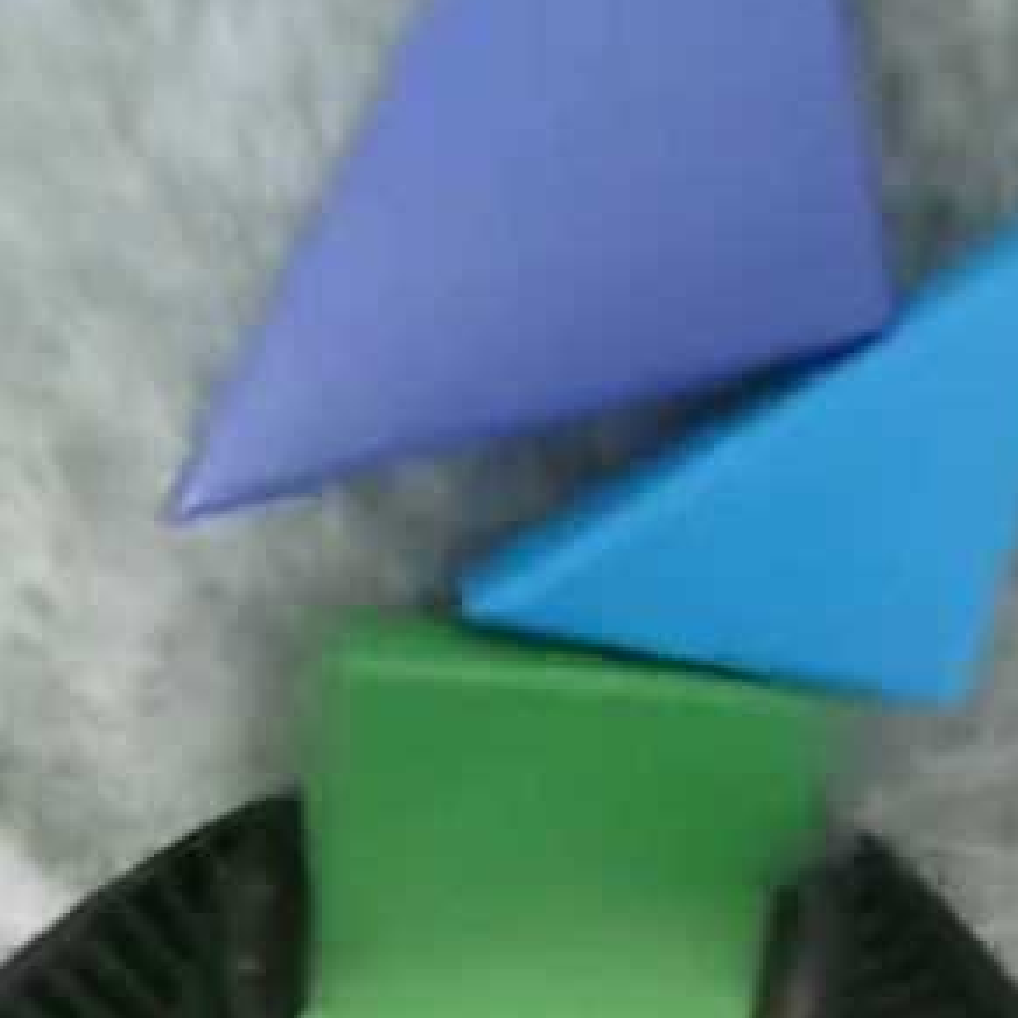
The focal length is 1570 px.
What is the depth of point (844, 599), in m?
0.106
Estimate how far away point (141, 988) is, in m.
0.102
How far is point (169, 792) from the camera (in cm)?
12.0
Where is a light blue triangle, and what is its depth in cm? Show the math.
Position in the image: (837, 484)
Edge pixels: (778, 386), (965, 682)
Size in the image = √((965 - 778)² + (682 - 386)²) = 350 px
True size ≈ 2.5 cm
Distance = focal length × true size / size in the image = 1570 × 2.5 / 350 = 11.2 cm
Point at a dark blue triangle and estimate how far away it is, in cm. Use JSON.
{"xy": [592, 155], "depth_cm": 9.5}
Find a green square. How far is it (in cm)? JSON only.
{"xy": [540, 781], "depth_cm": 11.0}
